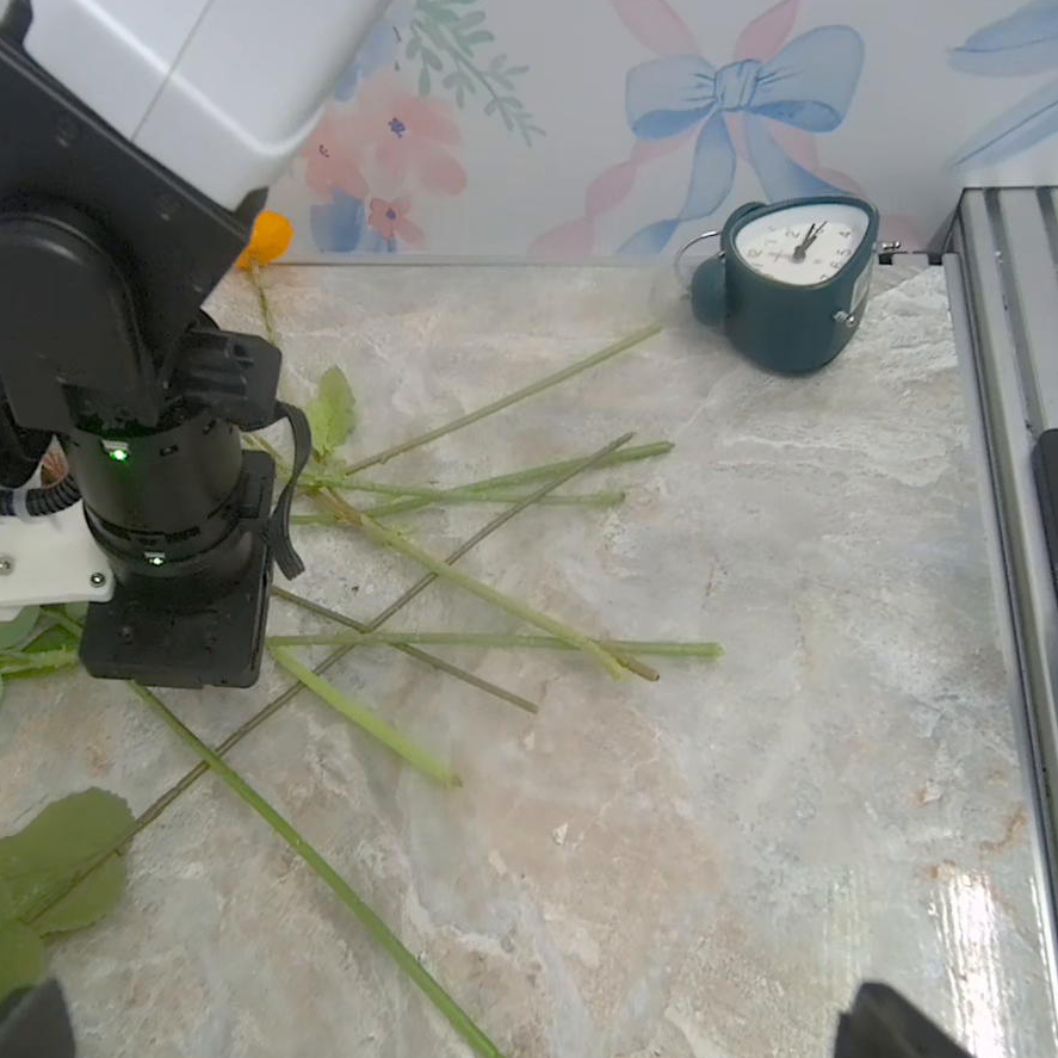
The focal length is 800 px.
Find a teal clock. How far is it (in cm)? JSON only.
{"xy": [783, 278], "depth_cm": 43.4}
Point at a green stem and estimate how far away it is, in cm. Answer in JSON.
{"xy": [362, 910], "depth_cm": 32.8}
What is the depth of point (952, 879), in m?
0.31
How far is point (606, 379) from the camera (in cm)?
48.9
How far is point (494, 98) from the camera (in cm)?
55.0
